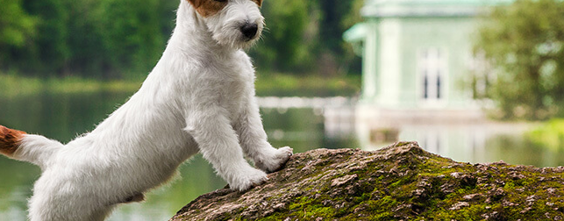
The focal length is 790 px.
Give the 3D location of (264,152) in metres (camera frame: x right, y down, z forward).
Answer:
(-0.08, 0.20, 3.80)

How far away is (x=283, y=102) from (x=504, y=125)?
20.2 metres

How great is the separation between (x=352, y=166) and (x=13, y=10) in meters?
52.4

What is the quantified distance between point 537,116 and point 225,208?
28.7 m

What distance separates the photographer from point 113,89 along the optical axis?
56.8 metres

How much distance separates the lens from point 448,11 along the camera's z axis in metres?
32.7

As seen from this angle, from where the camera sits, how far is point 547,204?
10.6 feet

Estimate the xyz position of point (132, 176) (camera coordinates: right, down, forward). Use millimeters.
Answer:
(-677, 299, 3582)

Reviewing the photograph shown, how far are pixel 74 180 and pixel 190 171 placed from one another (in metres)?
22.2

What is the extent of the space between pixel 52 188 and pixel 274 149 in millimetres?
1045

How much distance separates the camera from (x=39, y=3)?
5686 centimetres

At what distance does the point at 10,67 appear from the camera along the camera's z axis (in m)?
53.2

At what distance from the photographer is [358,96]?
158ft

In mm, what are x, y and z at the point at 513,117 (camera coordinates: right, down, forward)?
(9085, 293, 30681)

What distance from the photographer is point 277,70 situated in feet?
246

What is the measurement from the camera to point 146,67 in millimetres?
59391

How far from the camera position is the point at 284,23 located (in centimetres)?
6828

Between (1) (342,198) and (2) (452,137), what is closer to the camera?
(1) (342,198)

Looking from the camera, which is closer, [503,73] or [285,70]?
[503,73]

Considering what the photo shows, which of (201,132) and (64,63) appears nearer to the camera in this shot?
(201,132)

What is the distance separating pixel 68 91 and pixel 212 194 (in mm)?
53045

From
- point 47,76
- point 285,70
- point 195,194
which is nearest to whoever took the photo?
point 195,194

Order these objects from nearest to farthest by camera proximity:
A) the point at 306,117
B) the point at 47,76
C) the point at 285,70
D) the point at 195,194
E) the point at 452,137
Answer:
the point at 195,194, the point at 452,137, the point at 306,117, the point at 47,76, the point at 285,70
